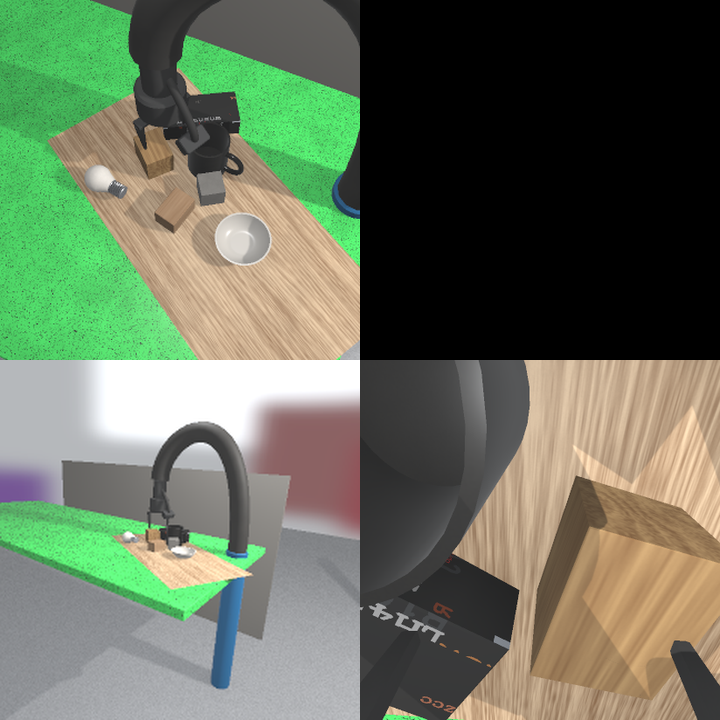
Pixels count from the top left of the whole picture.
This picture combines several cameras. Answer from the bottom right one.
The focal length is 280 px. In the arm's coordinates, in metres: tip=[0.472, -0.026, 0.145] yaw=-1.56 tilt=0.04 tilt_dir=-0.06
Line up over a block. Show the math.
Block: at (626, 591)
Spot straight below the gripper: (548, 552)
Error right in the picture ≈ 0.024 m
Error up in the picture ≈ 0.019 m (measured parallel to the ground, though from here the point appears below the landing spot)
Picture right, in the arm's axes = (cos(yaw), sin(yaw)) = (cos(-1.56), sin(-1.56)) = (0.011, -1.000)
Picture up, in the arm's axes = (-sin(yaw), cos(yaw)) = (1.000, 0.011)
Move = error right × picture right + error up × picture up = 0.024 × (0.011, -1.000) + 0.019 × (1.000, 0.011) = (0.019, -0.024) m
Goal = tip + move = (0.472, -0.026) + (0.019, -0.024) = (0.491, -0.050) m
Length of the move = √(0.019² + (-0.024)²) = 0.031 m
Already lined up (within 0.02 m)? 0.031 ≥ 0.02, so no
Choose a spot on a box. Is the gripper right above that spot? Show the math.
Box: at (445, 624)
Spot straight below the gripper: (548, 552)
Error right in the picture ≈ -0.040 m
Error up in the picture ≈ -0.010 m
Picture right, in the arm's axes = (cos(yaw), sin(yaw)) = (cos(-1.56), sin(-1.56)) = (0.011, -1.000)
Picture up, in the arm's axes = (-sin(yaw), cos(yaw)) = (1.000, 0.011)
Move = error right × picture right + error up × picture up = -0.040 × (0.011, -1.000) + (-0.010) × (1.000, 0.011) = (-0.010, 0.040) m
Goal = tip + move = (0.472, -0.026) + (-0.010, 0.040) = (0.462, 0.014) m
Length of the move = √((-0.010)² + 0.040²) = 0.041 m
Lined up (within 0.02 m)? 0.041 ≥ 0.02, so no
